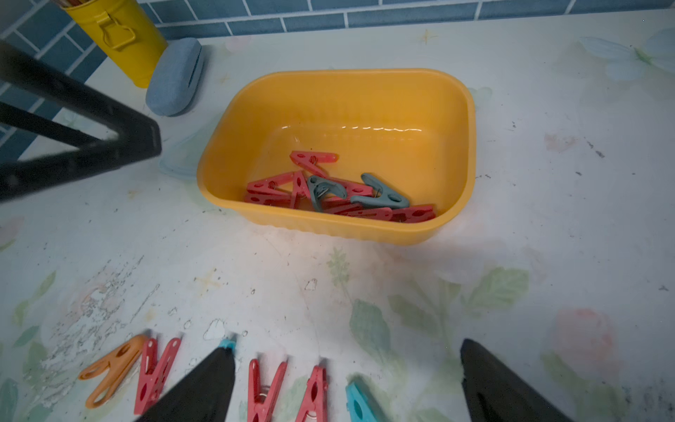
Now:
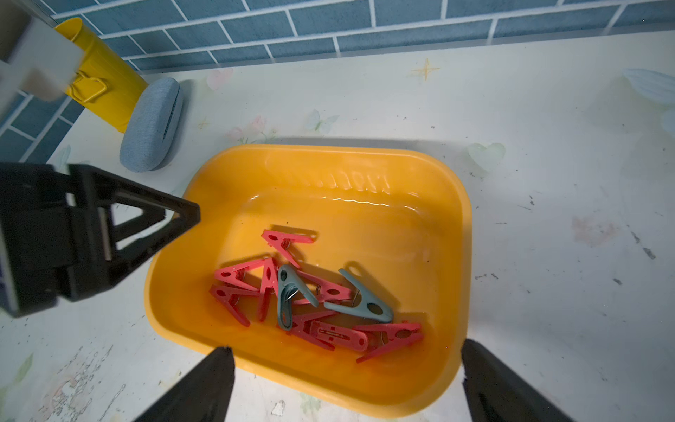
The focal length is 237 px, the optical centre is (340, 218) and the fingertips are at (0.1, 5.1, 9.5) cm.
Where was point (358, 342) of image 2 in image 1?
[383, 215]
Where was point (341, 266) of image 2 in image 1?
[361, 177]
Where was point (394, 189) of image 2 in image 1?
[405, 113]
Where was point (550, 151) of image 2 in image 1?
[526, 91]
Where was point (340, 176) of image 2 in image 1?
[360, 103]
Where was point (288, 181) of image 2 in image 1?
[311, 113]
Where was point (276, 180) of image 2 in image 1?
[300, 113]
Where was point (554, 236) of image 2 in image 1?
[532, 147]
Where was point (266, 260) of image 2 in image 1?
[295, 173]
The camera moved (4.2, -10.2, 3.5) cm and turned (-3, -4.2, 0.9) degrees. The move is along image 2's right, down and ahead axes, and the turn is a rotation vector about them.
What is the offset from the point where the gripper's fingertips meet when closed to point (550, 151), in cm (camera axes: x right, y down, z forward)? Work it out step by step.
In image 1: (526, 91)
Lens distortion: small, but non-square pixels can throw off triangulation
Depth by eye ≈ 23.0 cm
Right of the camera ≈ 20.4 cm
Down from the camera ≈ -6.2 cm
Offset = (right, down, depth) - fingertips = (20.4, -6.2, 23.0) - (0.1, 5.1, 9.5) = (20.3, -11.3, 13.5) cm
Between the fingers? no
